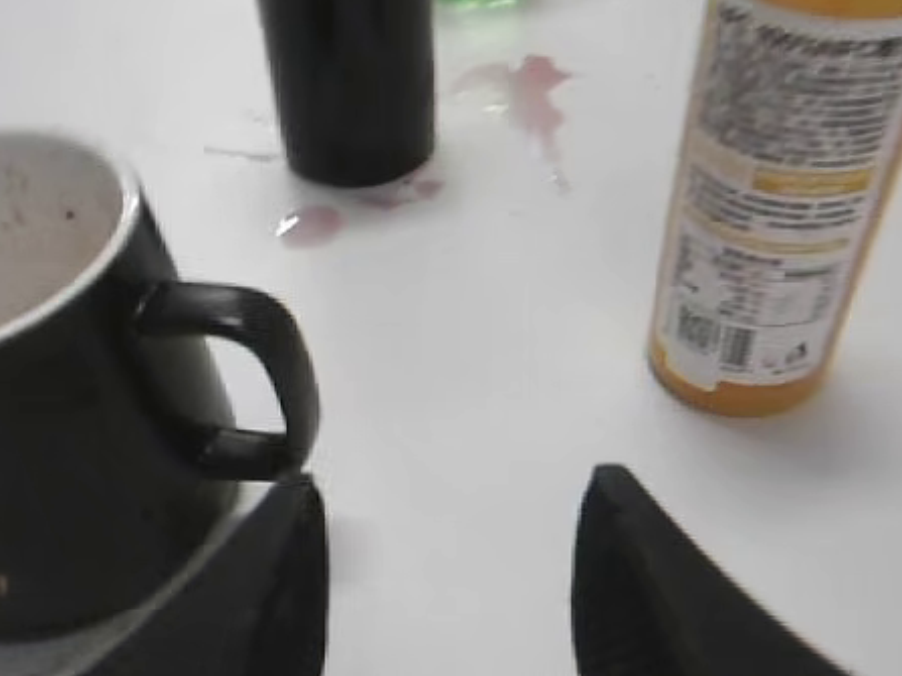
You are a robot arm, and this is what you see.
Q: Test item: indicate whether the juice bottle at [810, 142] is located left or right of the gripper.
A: right
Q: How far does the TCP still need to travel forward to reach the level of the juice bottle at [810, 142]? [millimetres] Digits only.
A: 107
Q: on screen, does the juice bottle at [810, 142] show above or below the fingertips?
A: above
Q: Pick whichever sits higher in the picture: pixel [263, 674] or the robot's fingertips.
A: the robot's fingertips
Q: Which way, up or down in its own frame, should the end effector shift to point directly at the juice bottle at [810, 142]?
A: up
